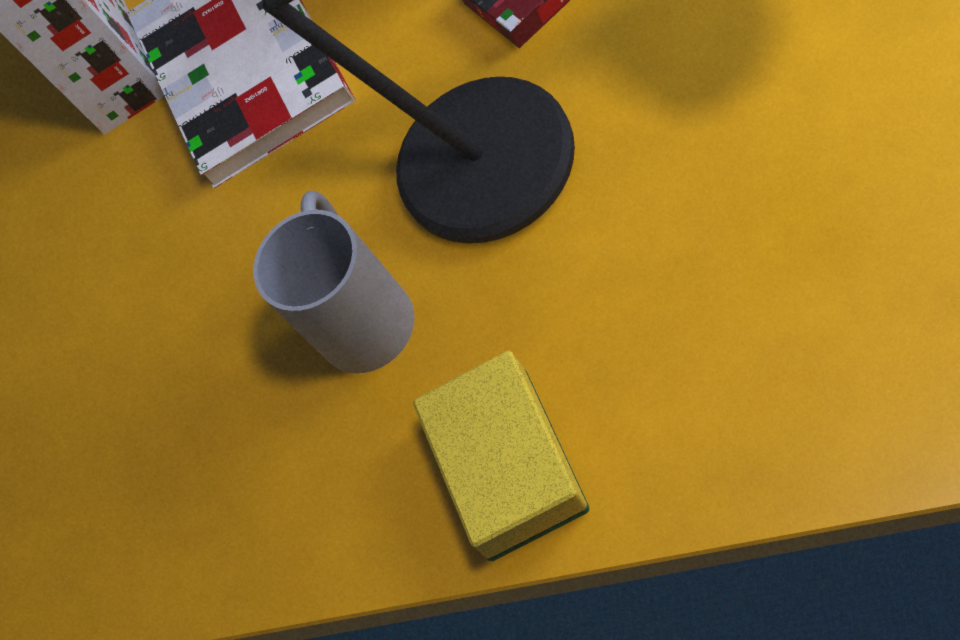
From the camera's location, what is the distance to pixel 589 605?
1.933 metres

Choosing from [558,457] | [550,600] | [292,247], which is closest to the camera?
[558,457]

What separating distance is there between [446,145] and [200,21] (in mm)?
253

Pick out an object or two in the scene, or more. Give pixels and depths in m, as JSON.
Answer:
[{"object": "mug", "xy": [313, 269], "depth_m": 1.093}]

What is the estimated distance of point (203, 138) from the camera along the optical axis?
1204mm

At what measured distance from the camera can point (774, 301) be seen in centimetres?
102.3

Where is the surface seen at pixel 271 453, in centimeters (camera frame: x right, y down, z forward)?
(-14.2, 9.1, 109.6)

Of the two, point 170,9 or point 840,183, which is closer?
point 840,183

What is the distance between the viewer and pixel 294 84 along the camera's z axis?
1.197 metres

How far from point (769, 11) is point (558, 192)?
194 mm

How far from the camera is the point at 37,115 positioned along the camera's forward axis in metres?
1.299

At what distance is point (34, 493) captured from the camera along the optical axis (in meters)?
1.145

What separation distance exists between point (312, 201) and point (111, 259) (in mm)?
225

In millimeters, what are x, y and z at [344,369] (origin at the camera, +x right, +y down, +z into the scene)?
(-92, 34, 1099)

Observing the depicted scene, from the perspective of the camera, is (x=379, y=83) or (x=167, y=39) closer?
(x=379, y=83)

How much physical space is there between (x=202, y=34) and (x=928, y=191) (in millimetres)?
566

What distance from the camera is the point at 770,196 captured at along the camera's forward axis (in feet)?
3.460

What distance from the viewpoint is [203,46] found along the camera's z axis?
1242 mm
